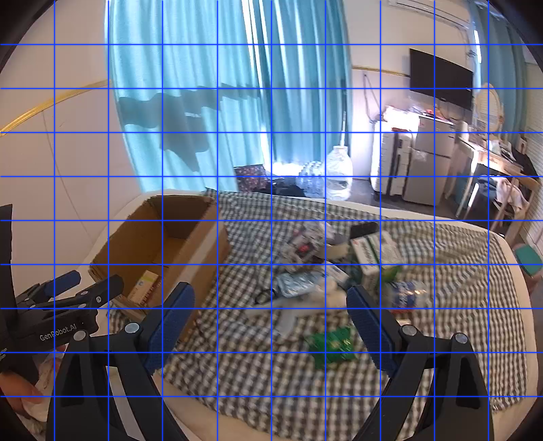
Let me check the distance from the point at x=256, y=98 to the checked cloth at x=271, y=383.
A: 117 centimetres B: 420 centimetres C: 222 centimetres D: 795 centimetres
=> C
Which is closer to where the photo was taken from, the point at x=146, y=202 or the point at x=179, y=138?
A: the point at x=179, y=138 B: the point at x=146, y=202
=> B
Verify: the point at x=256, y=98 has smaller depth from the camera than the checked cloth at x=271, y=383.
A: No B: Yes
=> A
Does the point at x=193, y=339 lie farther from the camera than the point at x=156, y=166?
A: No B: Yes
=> A
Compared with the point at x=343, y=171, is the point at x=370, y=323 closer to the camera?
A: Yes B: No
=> A
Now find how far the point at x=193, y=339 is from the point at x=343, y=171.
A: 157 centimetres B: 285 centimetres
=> A
